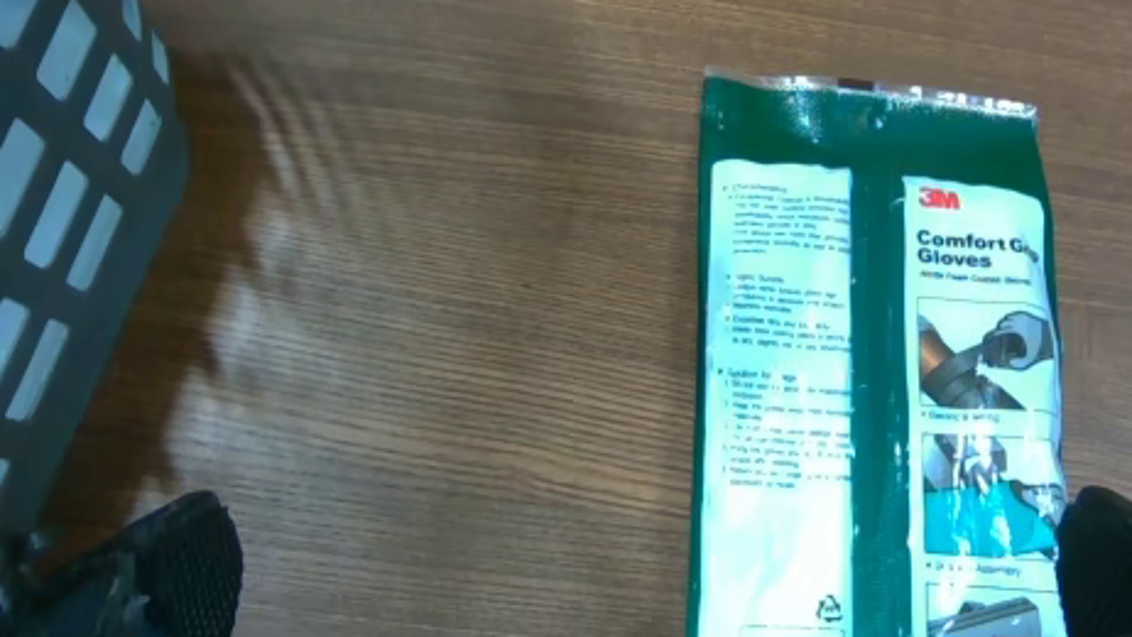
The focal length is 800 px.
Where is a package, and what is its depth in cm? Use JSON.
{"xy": [878, 420], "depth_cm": 26.5}
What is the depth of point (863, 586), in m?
0.25
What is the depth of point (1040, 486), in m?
0.26
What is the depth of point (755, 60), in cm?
32.4
